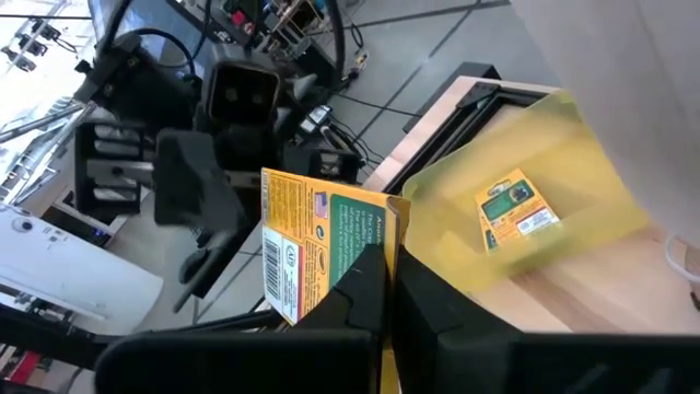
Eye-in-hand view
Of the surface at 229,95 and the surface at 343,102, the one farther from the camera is the surface at 343,102.
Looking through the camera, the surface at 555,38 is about 0.13 m away.
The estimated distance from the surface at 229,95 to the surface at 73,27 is 5.21 m.
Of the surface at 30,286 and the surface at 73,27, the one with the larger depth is the surface at 73,27.
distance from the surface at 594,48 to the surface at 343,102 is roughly 3.73 m
